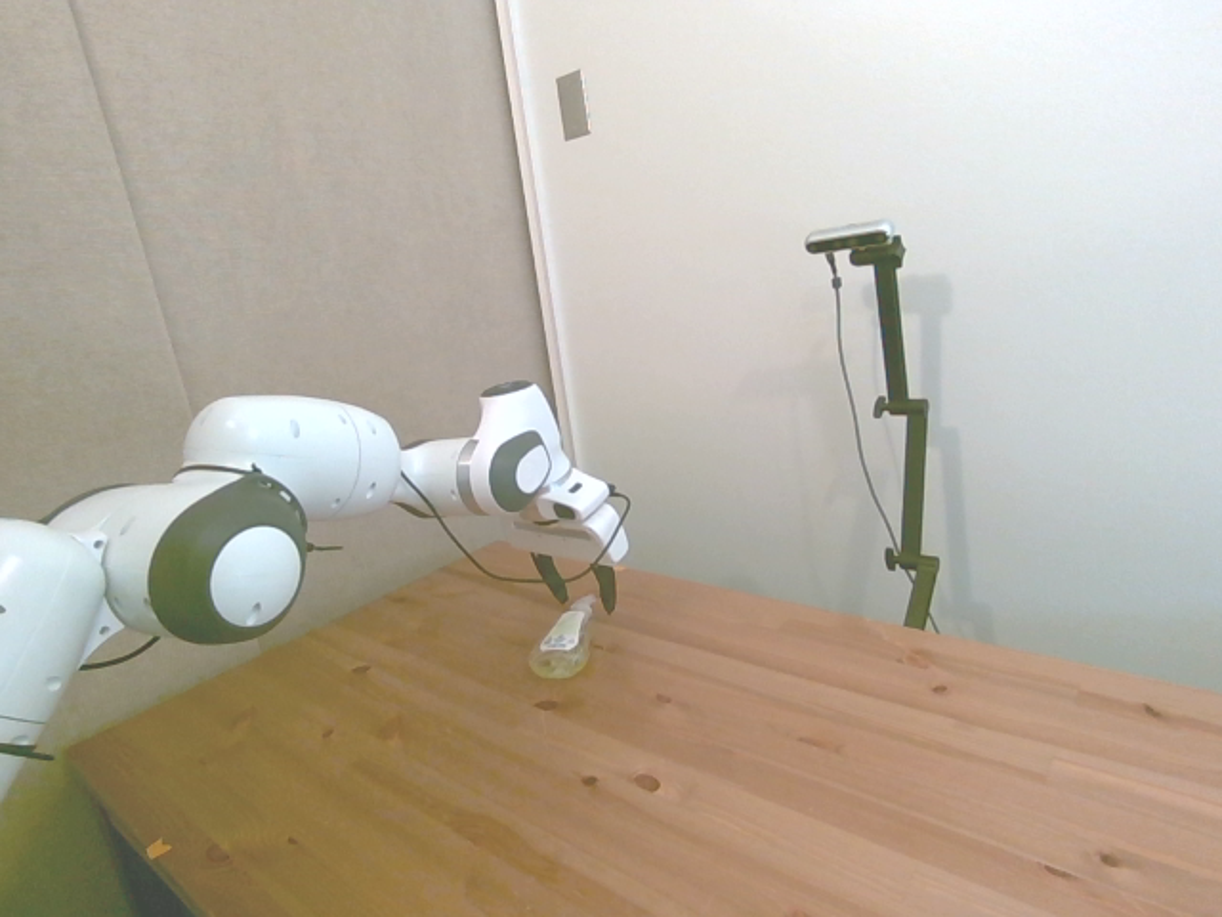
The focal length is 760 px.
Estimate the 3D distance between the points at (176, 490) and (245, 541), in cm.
8.5
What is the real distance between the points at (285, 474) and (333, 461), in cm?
4.4
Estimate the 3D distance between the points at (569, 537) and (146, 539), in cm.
56.0
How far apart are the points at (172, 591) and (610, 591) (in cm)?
62.5
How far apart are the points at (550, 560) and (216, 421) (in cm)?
56.7
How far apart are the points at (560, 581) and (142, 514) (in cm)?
64.2
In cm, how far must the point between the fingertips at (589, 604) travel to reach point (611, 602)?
5.2
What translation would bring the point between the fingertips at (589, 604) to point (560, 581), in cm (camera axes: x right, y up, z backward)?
-4.2, 3.1, -1.1
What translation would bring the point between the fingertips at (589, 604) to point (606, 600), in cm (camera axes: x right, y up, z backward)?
2.5, 1.4, 4.8
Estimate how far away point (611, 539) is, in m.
0.961
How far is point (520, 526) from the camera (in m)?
1.055
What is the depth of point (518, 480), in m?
0.865
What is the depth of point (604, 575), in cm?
101.5
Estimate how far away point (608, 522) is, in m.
0.960
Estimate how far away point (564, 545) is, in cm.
101.4
